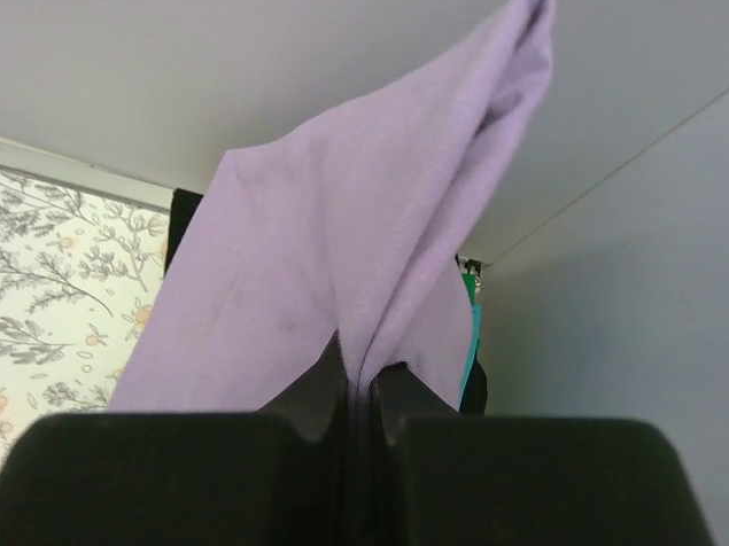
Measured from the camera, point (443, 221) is 11 cm away.
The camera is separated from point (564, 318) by 32 cm.
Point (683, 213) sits 24 cm from the camera.
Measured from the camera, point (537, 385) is 33 cm away.
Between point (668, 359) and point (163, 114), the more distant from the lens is point (163, 114).
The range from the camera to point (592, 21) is 21 cm.
